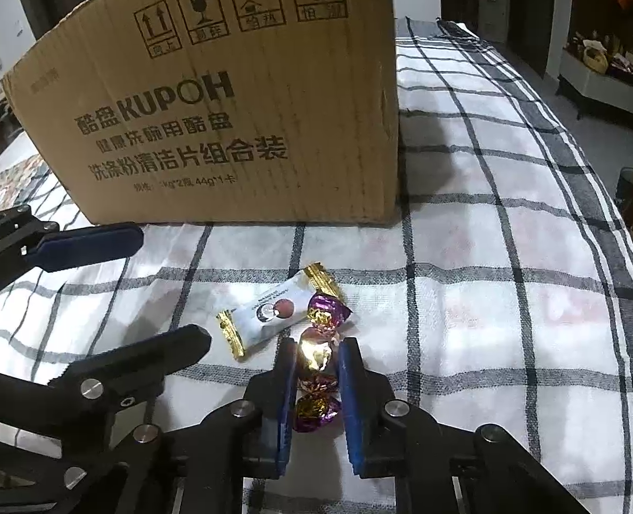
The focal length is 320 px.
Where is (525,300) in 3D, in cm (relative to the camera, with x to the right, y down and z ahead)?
(10.2, 2.1, 13.1)

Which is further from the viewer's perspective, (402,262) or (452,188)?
(452,188)

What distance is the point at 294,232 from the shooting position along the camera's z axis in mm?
180

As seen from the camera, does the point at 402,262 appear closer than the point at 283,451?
No

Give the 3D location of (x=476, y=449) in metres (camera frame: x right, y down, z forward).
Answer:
(0.039, 0.047, 0.060)

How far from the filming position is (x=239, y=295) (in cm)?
16.1

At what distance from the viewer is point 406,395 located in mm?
114

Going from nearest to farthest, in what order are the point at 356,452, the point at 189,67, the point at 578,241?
the point at 356,452, the point at 189,67, the point at 578,241

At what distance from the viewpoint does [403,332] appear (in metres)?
0.132

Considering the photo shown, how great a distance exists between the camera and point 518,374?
112mm

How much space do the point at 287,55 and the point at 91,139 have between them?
12.4 cm

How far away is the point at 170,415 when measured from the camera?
0.126m

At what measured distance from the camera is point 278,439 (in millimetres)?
70

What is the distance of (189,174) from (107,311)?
0.101 metres

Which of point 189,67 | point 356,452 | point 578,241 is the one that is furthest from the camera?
point 578,241

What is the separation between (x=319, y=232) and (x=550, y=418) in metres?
0.151

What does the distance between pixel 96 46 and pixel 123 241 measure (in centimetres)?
9.5

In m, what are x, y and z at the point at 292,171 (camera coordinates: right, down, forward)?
(-0.011, -0.040, 0.146)

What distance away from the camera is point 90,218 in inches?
8.10

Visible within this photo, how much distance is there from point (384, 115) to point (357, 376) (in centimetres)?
9.6

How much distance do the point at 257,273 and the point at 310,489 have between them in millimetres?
110

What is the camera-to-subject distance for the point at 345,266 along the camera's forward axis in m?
0.160
